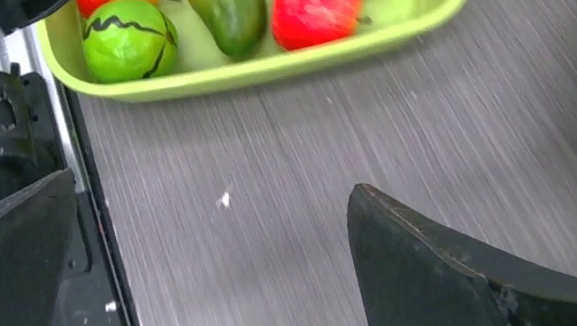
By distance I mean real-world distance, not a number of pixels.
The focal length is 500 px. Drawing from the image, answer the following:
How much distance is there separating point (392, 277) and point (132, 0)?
13.64 inches

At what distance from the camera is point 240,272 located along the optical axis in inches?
16.16

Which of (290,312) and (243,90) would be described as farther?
(243,90)

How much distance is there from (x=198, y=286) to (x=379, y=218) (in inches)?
12.24

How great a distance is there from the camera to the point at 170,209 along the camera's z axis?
1.386 ft

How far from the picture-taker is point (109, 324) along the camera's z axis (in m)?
0.395

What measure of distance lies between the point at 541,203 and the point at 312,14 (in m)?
0.238

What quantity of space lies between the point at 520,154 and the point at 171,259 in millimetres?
301

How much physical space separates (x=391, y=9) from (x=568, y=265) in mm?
254

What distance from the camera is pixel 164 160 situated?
0.434 m

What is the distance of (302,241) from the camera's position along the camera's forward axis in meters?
0.418

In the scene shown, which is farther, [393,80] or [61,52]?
[393,80]

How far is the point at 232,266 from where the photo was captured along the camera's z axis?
411 mm

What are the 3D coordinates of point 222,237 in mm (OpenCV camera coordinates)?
(-57, 62, 417)

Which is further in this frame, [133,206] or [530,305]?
[133,206]

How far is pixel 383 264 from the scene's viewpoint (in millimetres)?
123

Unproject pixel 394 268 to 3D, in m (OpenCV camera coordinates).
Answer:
(0.023, 0.023, 0.115)

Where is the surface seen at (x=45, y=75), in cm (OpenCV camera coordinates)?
(-23.5, -8.4, 44.8)

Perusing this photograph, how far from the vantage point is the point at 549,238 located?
1.389ft

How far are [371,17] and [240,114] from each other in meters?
0.149

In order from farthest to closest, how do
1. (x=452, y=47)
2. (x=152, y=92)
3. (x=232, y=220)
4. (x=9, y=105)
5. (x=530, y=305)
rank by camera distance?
(x=452, y=47), (x=232, y=220), (x=152, y=92), (x=9, y=105), (x=530, y=305)

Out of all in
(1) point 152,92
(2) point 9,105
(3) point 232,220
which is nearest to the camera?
(2) point 9,105

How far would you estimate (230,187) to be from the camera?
428mm
